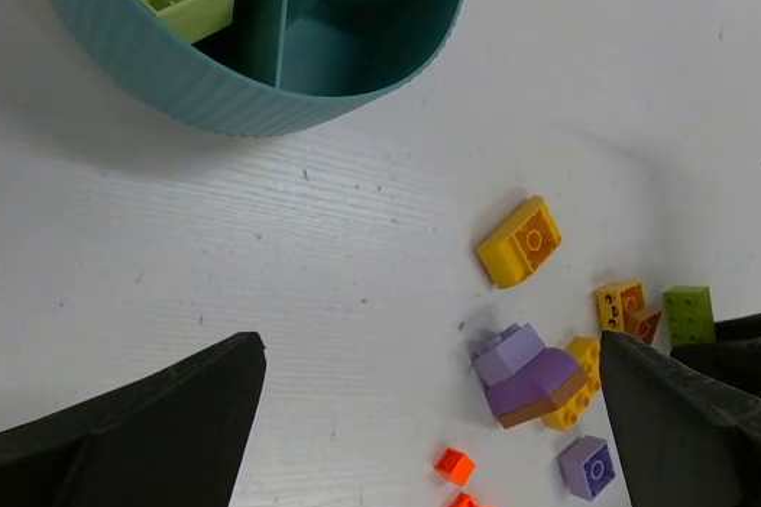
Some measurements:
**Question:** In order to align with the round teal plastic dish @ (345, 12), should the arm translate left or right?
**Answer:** left

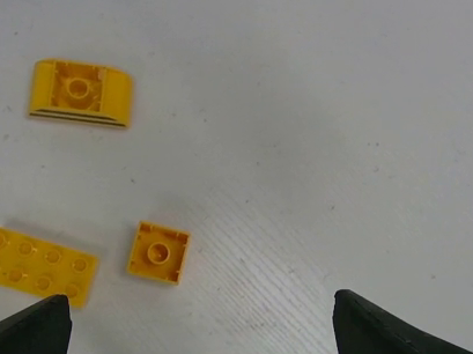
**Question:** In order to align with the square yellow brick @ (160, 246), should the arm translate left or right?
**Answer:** left

